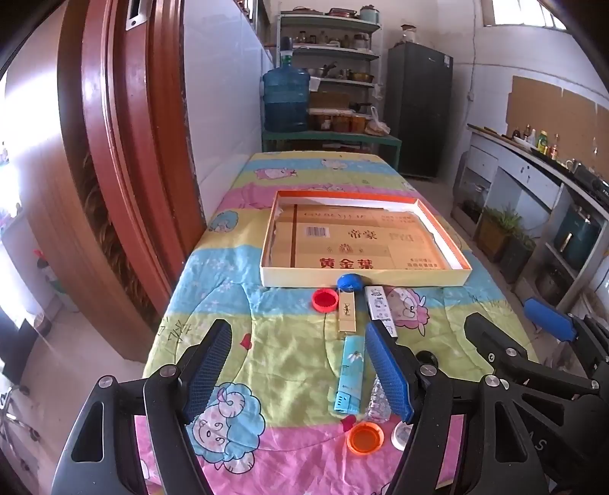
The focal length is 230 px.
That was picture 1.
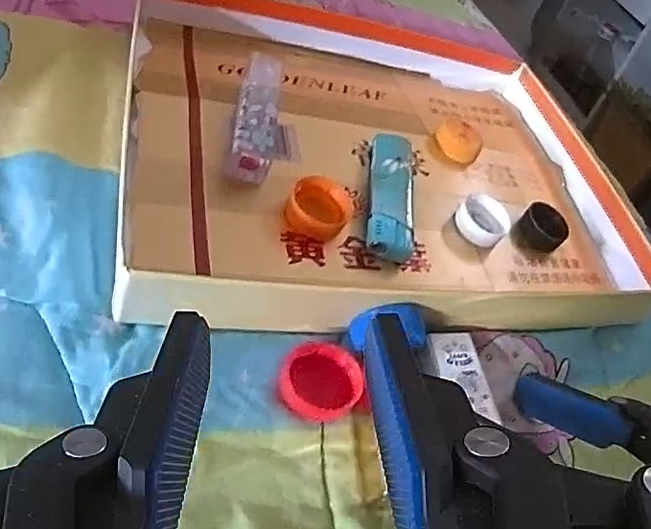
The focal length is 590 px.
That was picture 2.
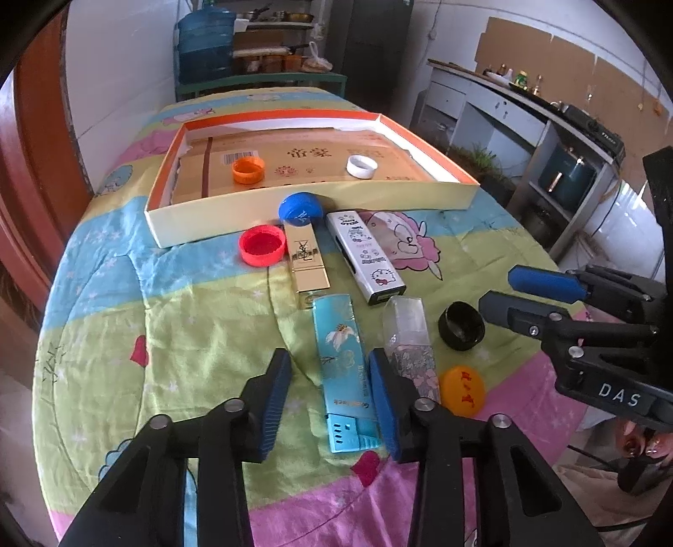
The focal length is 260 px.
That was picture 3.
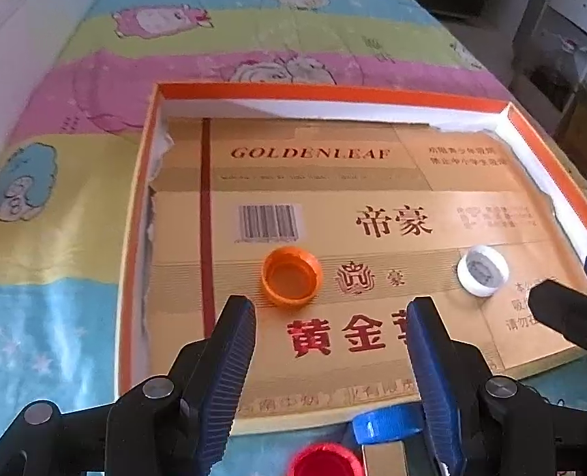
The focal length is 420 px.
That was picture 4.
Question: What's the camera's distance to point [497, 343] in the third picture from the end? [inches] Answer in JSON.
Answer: {"estimate_in": 10.6}

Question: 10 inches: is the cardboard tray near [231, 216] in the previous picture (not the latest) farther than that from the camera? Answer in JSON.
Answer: {"estimate": false}

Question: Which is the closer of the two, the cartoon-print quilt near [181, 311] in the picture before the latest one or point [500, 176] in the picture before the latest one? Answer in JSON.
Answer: {"estimate": "cartoon-print quilt near [181, 311] in the picture before the latest one"}

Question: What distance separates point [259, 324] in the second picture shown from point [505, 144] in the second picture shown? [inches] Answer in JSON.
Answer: {"estimate_in": 9.8}

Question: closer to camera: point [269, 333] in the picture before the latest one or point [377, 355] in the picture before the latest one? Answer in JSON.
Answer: {"estimate": "point [377, 355] in the picture before the latest one"}

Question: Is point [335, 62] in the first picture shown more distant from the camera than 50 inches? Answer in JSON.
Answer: {"estimate": true}

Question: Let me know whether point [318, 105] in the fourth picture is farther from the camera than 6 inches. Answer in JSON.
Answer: {"estimate": true}

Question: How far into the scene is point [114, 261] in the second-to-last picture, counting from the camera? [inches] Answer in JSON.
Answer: {"estimate_in": 5.7}

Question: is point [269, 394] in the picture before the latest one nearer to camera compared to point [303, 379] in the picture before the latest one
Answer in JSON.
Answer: {"estimate": true}

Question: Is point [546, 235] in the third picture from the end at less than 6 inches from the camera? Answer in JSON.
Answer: {"estimate": false}

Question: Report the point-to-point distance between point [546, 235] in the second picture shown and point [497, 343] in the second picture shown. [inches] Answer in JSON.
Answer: {"estimate_in": 3.5}

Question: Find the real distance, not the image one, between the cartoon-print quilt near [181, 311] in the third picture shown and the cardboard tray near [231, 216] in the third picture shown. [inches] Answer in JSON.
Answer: {"estimate_in": 2.8}

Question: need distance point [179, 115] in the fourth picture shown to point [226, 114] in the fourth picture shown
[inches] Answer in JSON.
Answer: {"estimate_in": 1.4}

